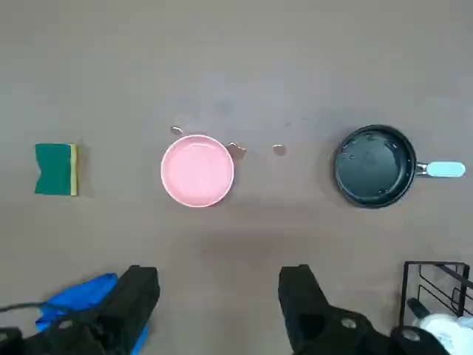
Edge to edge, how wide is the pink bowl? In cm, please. approx. 13.4 cm
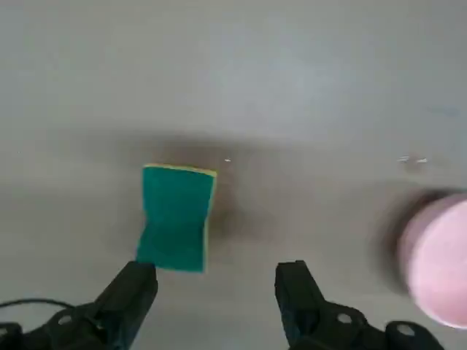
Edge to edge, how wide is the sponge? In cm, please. approx. 6.0 cm
